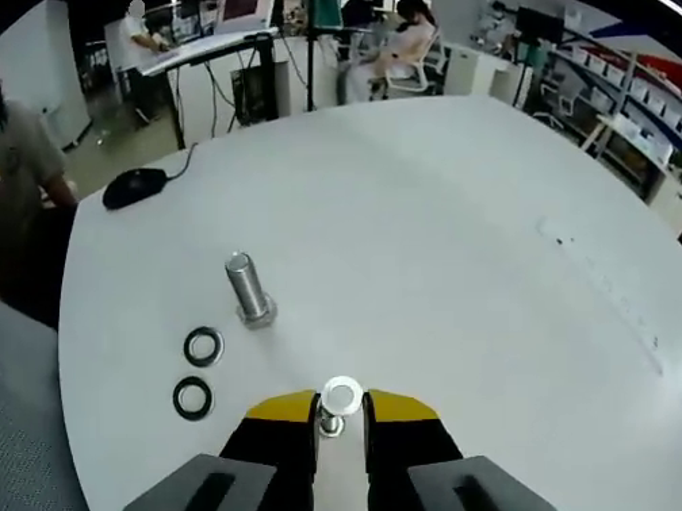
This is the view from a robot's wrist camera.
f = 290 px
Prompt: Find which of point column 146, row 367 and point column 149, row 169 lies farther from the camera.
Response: point column 149, row 169

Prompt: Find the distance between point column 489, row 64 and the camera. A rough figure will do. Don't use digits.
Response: two hundred forty-five centimetres

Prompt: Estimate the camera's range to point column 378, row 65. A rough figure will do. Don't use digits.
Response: one hundred seventy-one centimetres

